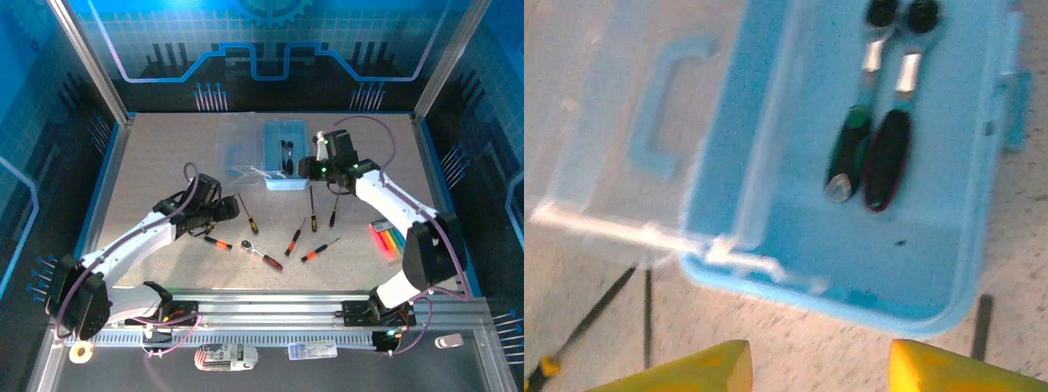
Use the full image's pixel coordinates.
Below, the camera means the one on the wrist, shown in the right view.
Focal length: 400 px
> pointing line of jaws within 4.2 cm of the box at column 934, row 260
no
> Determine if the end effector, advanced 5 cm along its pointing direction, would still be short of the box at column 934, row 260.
yes
